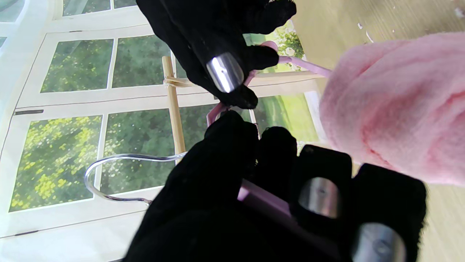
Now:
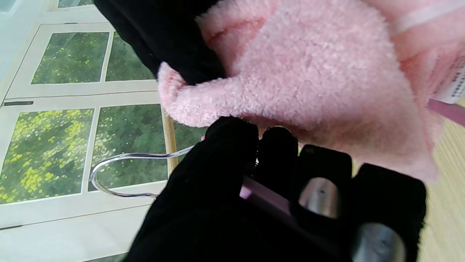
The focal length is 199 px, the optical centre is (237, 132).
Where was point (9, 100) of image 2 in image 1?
[20, 110]
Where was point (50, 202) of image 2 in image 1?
[64, 208]
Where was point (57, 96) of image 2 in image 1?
[66, 104]
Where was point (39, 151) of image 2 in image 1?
[51, 158]
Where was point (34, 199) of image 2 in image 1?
[49, 205]
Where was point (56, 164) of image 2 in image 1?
[68, 170]
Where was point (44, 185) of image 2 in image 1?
[58, 191]
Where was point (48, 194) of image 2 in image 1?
[62, 199]
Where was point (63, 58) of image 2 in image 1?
[69, 66]
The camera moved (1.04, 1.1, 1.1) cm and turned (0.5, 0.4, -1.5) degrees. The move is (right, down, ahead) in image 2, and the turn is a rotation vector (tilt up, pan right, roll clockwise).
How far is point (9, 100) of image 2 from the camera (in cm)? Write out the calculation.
Same point in image 1: (20, 110)
Lens distortion: too large to triangulate
Depth ~ 49.4 cm
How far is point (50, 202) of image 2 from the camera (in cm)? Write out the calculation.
Same point in image 1: (64, 208)
Lens distortion: small
Without the rotation = (64, 208) rotated by (-0.5, -0.4, 1.5) degrees = (59, 206)
Disparity in x = 59 - 50 = 9 px, too small to triangulate
Depth ~ 43.4 cm
